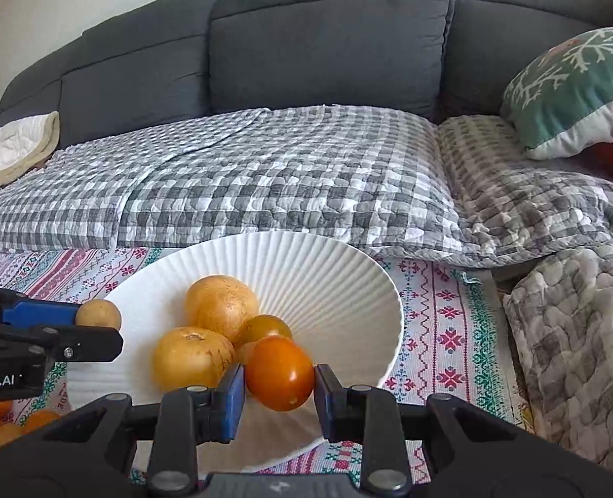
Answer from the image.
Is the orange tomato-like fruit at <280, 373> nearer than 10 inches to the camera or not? yes
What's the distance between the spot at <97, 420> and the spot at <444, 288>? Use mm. 258 millimeters or so.
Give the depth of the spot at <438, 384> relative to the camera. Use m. It's about 0.200 meters away.
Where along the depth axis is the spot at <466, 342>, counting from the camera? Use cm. The spot at <466, 342> sits about 22.1 centimeters away.
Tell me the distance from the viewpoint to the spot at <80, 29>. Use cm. About 105.6 centimeters.
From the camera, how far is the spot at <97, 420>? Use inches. About 2.8 inches.
